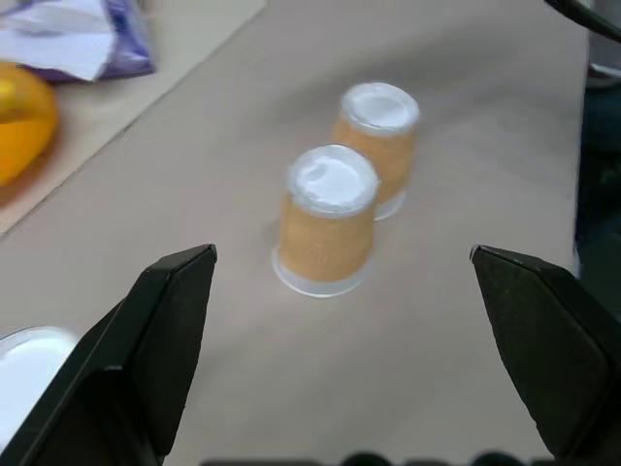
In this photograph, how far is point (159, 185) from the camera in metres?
0.313

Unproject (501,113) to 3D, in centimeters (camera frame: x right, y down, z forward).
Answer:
(19.5, -12.5, 38.0)

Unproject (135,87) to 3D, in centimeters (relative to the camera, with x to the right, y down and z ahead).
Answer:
(-17.3, -15.0, 38.2)

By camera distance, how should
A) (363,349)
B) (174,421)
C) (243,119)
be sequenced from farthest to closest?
(243,119) → (363,349) → (174,421)

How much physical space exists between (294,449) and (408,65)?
391 millimetres

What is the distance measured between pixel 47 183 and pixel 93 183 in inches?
1.45

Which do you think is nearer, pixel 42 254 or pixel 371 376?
pixel 371 376

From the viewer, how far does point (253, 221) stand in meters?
0.295

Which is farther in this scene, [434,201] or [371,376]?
[434,201]

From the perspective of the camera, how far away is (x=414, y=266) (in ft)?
0.905

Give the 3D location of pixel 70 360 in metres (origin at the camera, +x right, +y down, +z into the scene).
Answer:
(-0.038, 0.020, 0.061)

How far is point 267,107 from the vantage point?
1.218 feet

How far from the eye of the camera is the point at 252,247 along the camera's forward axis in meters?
0.282

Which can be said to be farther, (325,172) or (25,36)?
(25,36)

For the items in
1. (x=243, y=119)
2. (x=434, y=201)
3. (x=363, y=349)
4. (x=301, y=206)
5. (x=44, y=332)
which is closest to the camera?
(x=44, y=332)

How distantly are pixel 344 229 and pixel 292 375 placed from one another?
0.094 m

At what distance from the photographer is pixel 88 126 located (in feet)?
1.144

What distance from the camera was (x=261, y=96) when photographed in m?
0.381

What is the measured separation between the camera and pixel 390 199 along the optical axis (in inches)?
11.71

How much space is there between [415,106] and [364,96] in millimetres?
35

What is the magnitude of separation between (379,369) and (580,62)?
44.4cm

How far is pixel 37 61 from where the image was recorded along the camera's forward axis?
1.100 feet

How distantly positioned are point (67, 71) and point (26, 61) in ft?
0.125
